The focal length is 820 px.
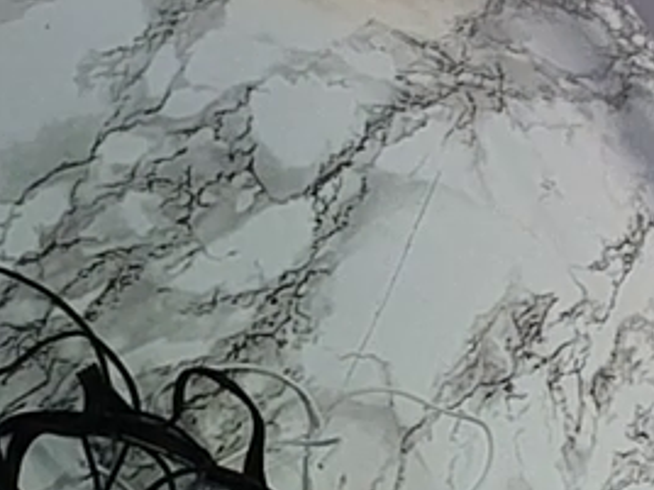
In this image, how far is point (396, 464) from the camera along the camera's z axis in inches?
12.17

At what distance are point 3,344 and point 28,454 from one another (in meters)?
0.036

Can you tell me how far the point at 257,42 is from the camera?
35.8 centimetres

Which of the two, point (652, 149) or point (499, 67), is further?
point (652, 149)

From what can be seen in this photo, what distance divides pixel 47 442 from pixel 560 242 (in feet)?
0.942

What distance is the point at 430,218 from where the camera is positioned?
0.373m

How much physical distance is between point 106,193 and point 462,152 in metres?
0.192

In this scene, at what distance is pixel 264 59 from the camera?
0.357 meters

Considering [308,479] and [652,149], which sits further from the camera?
[652,149]

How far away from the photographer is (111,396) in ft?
0.827

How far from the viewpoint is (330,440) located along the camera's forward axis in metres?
0.297

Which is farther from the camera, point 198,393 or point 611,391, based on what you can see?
point 611,391

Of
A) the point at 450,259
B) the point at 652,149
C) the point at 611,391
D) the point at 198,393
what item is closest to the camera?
the point at 198,393

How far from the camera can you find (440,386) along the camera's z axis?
33.7 centimetres

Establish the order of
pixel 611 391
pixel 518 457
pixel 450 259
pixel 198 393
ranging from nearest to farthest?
1. pixel 198 393
2. pixel 518 457
3. pixel 450 259
4. pixel 611 391

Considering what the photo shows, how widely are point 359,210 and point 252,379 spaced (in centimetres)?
9.6

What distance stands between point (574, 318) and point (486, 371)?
7.8 centimetres

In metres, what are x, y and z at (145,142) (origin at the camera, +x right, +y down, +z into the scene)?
(-0.068, -0.039, 0.304)

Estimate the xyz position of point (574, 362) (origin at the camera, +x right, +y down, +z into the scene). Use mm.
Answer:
(123, 56, 394)

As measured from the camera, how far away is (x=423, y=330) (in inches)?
13.54

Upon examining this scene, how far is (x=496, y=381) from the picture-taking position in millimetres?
357

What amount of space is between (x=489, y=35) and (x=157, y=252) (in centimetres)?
27.0

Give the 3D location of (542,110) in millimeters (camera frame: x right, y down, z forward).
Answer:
(126, -78, 466)
